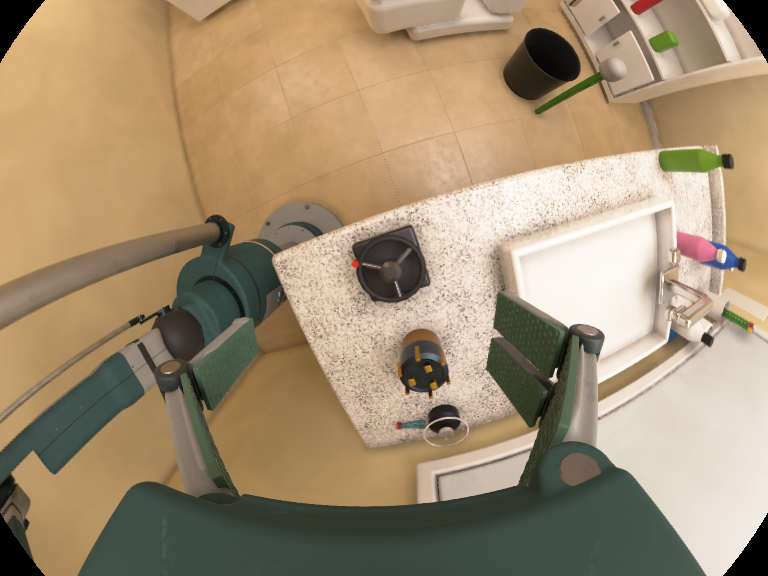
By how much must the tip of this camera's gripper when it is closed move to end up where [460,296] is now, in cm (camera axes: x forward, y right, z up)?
(36.5, 16.4, 1.5)

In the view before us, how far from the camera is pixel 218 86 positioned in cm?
114.9

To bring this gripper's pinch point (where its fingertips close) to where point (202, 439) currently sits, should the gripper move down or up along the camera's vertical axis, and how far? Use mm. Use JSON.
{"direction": "down", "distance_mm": 16}

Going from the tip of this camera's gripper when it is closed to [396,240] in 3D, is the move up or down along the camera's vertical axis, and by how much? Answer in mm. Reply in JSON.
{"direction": "up", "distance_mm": 110}

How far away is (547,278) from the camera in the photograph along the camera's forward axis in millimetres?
506

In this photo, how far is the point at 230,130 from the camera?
1252mm

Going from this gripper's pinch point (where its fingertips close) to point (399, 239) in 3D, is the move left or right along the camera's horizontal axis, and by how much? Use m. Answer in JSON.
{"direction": "right", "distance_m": 0.032}

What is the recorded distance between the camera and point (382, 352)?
0.590 m

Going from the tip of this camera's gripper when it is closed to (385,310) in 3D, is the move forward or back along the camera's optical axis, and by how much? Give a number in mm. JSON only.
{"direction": "forward", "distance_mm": 385}

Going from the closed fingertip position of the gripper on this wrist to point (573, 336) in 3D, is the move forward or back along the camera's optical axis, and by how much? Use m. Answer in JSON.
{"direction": "back", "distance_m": 0.074}

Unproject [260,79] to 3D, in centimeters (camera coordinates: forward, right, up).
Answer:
(114.5, -74.0, 125.0)

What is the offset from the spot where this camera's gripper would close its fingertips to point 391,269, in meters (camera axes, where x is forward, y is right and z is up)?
(0.265, 0.019, 0.062)

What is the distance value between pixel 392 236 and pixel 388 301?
11.4 centimetres

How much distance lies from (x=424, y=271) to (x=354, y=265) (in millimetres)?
119

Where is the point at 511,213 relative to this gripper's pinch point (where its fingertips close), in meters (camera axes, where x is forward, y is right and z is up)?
(0.305, 0.260, 0.180)

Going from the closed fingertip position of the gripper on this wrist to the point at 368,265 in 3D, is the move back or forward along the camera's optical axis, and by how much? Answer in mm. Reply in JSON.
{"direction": "forward", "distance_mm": 282}

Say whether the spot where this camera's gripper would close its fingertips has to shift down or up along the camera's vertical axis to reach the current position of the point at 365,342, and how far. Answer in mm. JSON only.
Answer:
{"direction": "down", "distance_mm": 89}

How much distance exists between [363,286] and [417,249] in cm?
11.3

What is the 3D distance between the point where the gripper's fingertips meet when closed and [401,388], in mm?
497

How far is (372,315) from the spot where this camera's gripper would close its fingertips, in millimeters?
392
